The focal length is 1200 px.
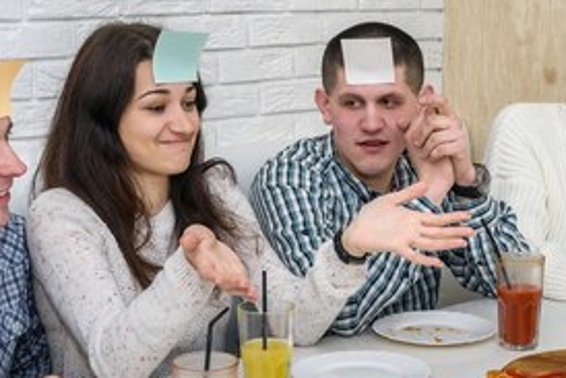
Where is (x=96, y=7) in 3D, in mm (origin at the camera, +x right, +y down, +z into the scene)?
(-425, -414, 2731)

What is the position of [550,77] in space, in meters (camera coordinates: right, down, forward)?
(0.75, -0.31, 3.35)

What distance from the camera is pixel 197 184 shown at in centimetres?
219

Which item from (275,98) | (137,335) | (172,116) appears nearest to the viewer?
(137,335)

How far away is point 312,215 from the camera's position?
230cm

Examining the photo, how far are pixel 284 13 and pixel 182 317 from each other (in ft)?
5.01

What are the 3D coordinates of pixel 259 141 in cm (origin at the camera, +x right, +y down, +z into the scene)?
(-6, -12, 310)

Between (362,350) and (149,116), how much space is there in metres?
0.54

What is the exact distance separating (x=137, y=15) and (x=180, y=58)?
3.04ft

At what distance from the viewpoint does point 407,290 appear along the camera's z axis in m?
2.36

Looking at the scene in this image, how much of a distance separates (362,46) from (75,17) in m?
0.95

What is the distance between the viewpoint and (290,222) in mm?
2302

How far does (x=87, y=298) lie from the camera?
187cm

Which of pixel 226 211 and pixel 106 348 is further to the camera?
pixel 226 211

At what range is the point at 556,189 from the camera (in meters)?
2.76

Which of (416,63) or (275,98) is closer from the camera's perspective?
(416,63)

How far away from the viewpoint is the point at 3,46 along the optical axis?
259 centimetres

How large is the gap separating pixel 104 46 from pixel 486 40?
5.43ft

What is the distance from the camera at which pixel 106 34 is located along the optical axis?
2.13m

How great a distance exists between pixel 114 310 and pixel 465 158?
836 millimetres

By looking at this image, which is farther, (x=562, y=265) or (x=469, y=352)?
(x=562, y=265)

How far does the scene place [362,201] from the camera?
2.41 meters

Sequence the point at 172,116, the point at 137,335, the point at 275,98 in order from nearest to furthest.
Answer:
1. the point at 137,335
2. the point at 172,116
3. the point at 275,98
